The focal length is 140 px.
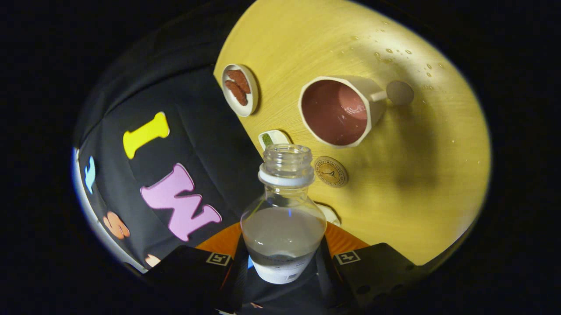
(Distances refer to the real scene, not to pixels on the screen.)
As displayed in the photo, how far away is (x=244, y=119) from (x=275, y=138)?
0.205m

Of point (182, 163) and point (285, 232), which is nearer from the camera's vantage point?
point (285, 232)

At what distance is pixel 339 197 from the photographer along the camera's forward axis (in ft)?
1.227

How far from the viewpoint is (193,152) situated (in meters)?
0.556

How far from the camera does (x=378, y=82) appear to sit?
14.0cm

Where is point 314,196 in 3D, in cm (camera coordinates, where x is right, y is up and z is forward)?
(10.6, -13.3, 48.0)

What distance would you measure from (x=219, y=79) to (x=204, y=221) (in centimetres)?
72.5

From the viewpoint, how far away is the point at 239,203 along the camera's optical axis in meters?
0.613

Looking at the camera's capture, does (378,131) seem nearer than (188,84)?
Yes

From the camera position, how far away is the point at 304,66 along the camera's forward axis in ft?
0.684

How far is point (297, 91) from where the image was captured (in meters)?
0.264

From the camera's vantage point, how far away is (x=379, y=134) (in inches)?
7.64

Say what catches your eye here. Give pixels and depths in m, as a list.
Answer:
- bench (394,183): 0.215 m
- black cloth wall (197,113): 0.578 m

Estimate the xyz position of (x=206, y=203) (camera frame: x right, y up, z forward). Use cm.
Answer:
(-34.9, -20.4, 55.0)

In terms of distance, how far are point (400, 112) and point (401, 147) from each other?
6.5cm

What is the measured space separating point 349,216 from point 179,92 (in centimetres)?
102.2

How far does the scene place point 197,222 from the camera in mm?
517

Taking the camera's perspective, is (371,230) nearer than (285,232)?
No
